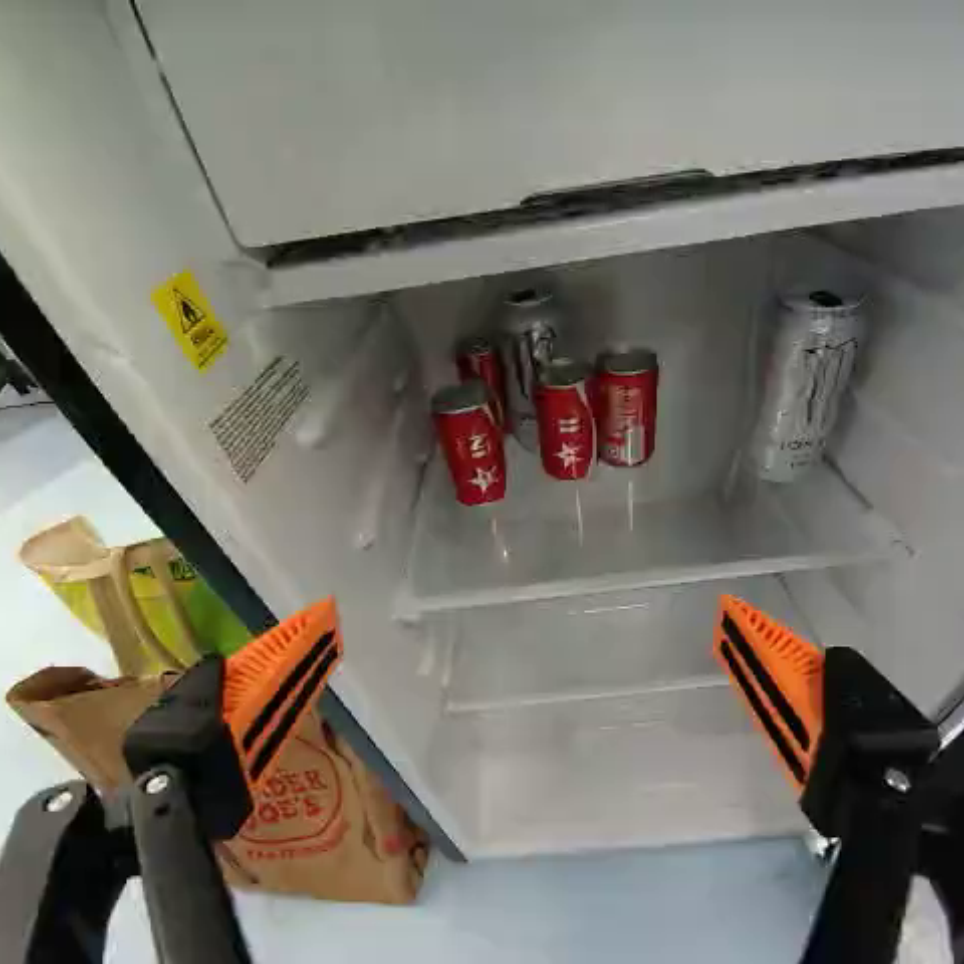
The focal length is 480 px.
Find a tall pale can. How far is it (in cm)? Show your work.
Position in the image: (808, 384)
Endpoints: (783, 481), (830, 292)
Apparent size = √((830 − 783)² + (481 − 292)²) = 195 px
Physical size ≈ 15.4 cm
Depth = focal length × physical size ÷ apparent size = 480 × 15.4 ÷ 195 = 37.9 cm
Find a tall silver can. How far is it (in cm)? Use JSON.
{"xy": [531, 316], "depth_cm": 42.0}
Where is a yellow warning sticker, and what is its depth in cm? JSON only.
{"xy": [187, 316], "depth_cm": 18.6}
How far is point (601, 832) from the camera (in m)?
0.550
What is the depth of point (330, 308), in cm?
31.6
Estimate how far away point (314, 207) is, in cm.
19.8
